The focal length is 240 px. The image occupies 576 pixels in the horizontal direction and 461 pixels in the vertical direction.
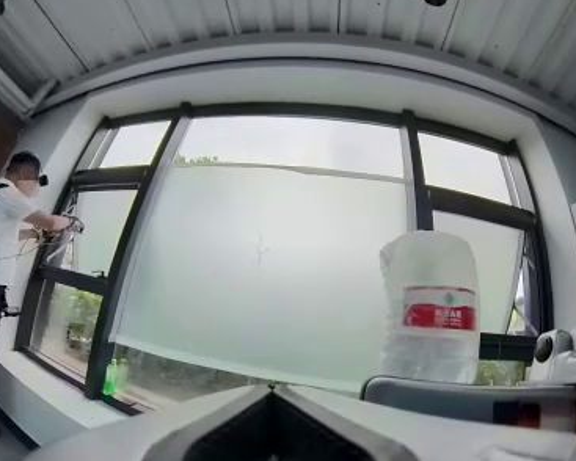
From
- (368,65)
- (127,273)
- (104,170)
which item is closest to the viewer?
(127,273)

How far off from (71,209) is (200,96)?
1.342 metres

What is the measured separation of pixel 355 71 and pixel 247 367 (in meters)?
1.784

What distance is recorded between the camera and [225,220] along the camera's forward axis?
1332mm

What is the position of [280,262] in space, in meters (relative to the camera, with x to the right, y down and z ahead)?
(-0.039, 0.165, 1.210)

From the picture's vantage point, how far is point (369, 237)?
1.238m

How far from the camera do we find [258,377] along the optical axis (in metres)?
0.986

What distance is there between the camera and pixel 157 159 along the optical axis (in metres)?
1.457

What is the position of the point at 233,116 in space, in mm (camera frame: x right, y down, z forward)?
(-400, -870, 1723)

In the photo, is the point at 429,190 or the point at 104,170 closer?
the point at 429,190

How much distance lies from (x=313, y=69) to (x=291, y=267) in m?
1.220

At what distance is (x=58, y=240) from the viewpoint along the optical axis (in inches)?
54.06

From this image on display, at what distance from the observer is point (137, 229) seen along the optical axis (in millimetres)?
1277

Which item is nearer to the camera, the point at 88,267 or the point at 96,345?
the point at 96,345

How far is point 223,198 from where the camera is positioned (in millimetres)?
1395

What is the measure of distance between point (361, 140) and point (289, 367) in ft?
4.724

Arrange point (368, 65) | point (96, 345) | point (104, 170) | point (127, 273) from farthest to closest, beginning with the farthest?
point (104, 170)
point (368, 65)
point (127, 273)
point (96, 345)

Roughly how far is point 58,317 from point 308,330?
1.738 meters

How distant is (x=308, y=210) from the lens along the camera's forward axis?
4.337 feet

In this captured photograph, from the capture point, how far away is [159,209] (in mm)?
1404

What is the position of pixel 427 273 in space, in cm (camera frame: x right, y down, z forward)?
(33.0, 9.3, 51.5)

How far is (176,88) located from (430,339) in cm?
206.3

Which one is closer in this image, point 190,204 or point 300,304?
point 300,304
